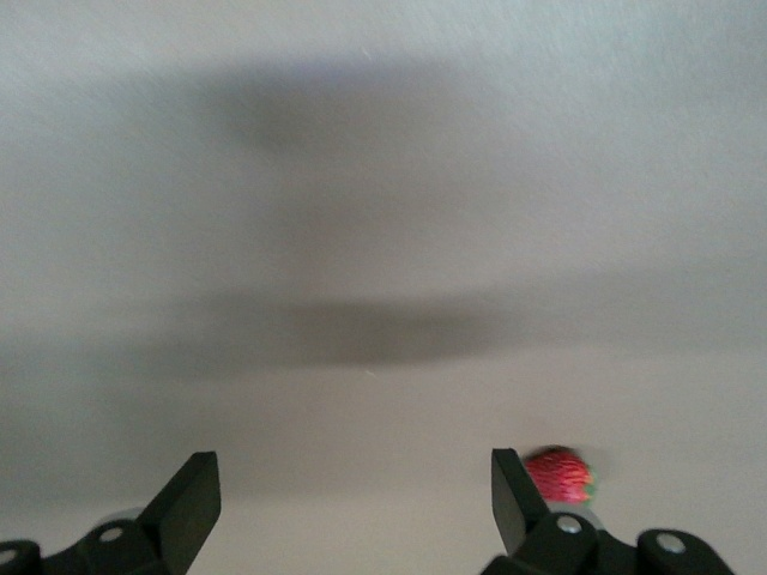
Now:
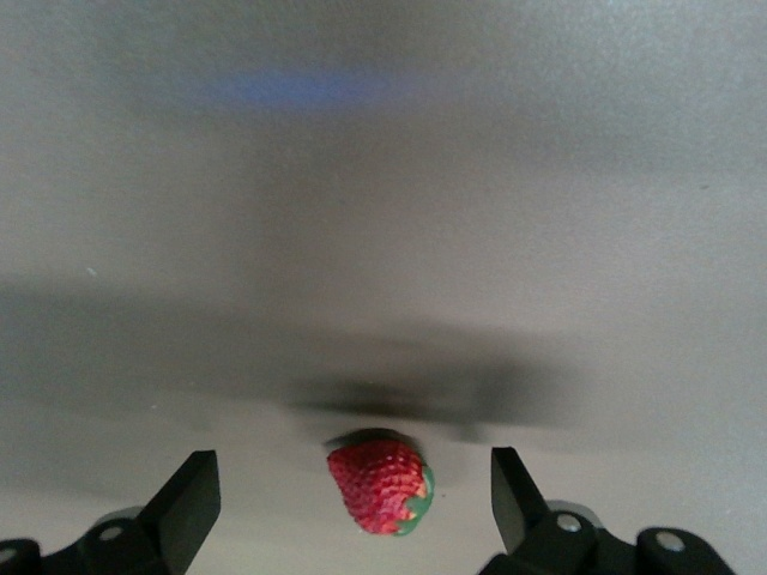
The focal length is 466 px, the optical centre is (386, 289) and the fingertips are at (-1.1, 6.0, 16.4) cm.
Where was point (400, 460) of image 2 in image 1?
[570, 462]
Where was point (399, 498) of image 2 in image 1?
[577, 486]
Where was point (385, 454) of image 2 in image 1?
[560, 459]
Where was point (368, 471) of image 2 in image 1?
[551, 471]
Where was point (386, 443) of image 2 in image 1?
[558, 453]
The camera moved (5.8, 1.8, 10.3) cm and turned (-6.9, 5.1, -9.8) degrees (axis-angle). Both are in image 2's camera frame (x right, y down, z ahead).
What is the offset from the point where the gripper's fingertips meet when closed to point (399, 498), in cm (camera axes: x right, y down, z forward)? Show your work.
Match in image 1: (577, 486)
Lens distortion: small
Corrected for the turn = (577, 486) rotated by (6.9, -5.1, 9.8) degrees = (494, 442)
Shift in x = 494 - 399 = 95 px
Pixels from centre = 494 - 386 = 108 px
Depth = (focal length * move right - pixels from centre * move ahead) / shift = (466 * 5.8 - 108 * 10.3) / 95 = (2702.8 - 1112.4) / 95 = 1590.4 / 95 = 16.7 cm
Right of the camera = (x - centre x) * depth / focal length = (399 - 386) * 16.7 / 466 = 0.5 cm
Down from the camera = (y - centre y) * depth / focal length = (498 - 289) * 16.7 / 466 = 7.5 cm
Offset = (right, down, depth) - fingertips = (0.5, 7.5, 16.7) - (-1.1, 6.0, 16.4) = (1.6, 1.5, 0.3) cm
Would closing now pinch that exact spot? maybe
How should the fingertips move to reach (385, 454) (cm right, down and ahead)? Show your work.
Match in image 1: (560, 459)
Lens distortion: small
Corrected for the turn = (560, 459) rotated by (6.9, -5.1, 9.8) degrees = (484, 416)
Shift in x = 484 - 385 = 99 px
Pixels from centre = 484 - 386 = 98 px
Depth = (focal length * move right - pixels from centre * move ahead) / shift = (466 * 5.8 - 98 * 10.3) / 99 = (2702.8 - 1009.4) / 99 = 1693.4 / 99 = 17.1 cm
Right of the camera = (x - centre x) * depth / focal length = (385 - 386) * 17.1 / 466 = 0.0 cm
Down from the camera = (y - centre y) * depth / focal length = (454 - 289) * 17.1 / 466 = 6.1 cm
Offset = (right, down, depth) - fingertips = (0.0, 6.1, 17.1) - (-1.1, 6.0, 16.4) = (1.1, 0.1, 0.7) cm
Would closing now pinch that exact spot? maybe
